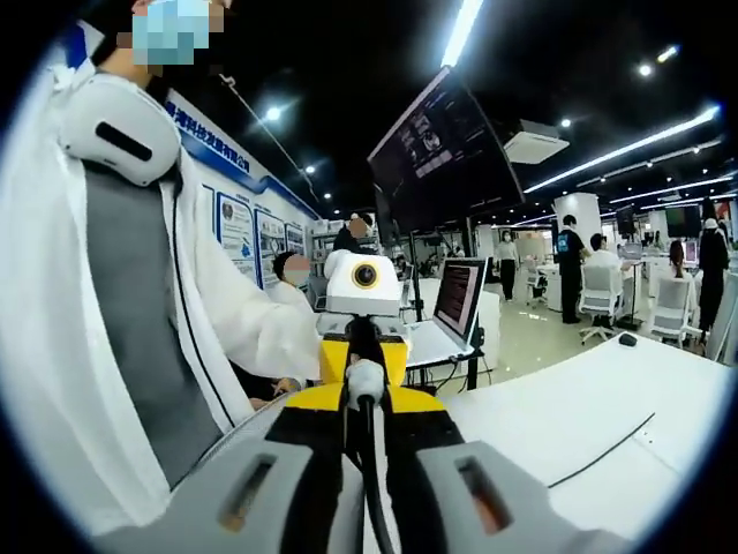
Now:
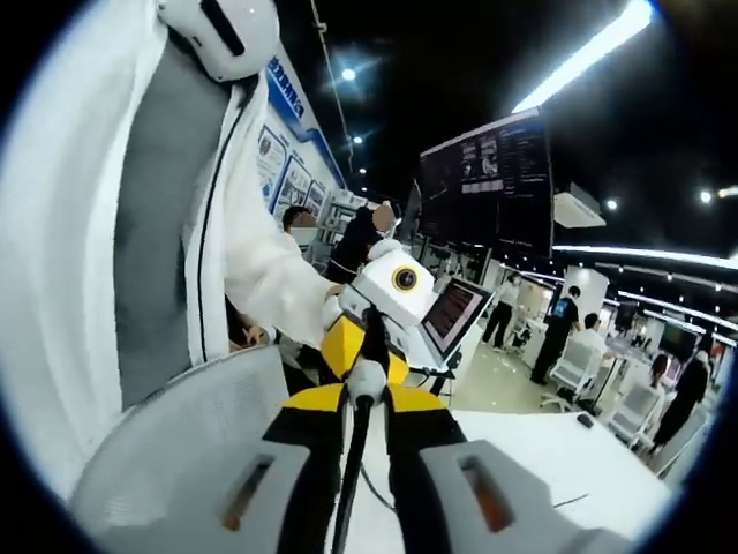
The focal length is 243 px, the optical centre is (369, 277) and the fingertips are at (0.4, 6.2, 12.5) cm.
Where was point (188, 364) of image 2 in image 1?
[219, 433]
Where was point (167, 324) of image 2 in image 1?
[186, 405]
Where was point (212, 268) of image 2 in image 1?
[208, 345]
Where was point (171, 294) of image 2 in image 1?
[180, 378]
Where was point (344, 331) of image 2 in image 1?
[325, 351]
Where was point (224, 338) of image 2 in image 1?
[245, 400]
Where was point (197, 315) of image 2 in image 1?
[212, 388]
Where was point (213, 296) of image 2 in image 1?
[218, 368]
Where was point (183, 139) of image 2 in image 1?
[140, 247]
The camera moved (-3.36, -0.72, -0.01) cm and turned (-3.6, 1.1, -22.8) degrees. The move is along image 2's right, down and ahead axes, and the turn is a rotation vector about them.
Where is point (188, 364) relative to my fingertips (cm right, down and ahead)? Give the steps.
Same point in image 1: (219, 433)
Lens distortion: too large to triangulate
Depth by eye ≈ 20.5 cm
Right of the camera ≈ -20.5 cm
Down from the camera ≈ 9.8 cm
Offset = (right, down, depth) - fingertips = (-20.5, 9.8, 20.5) - (0.4, 6.2, 12.5) = (-20.9, 3.6, 8.0) cm
Between the fingers? no
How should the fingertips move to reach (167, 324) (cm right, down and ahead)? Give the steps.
Same point in image 1: (186, 405)
Lens distortion: too large to triangulate
Depth by eye ≈ 17.6 cm
Right of the camera ≈ -20.1 cm
Down from the camera ≈ 4.7 cm
Offset = (right, down, depth) - fingertips = (-20.1, 4.7, 17.6) - (0.4, 6.2, 12.5) = (-20.5, -1.5, 5.1) cm
Between the fingers? no
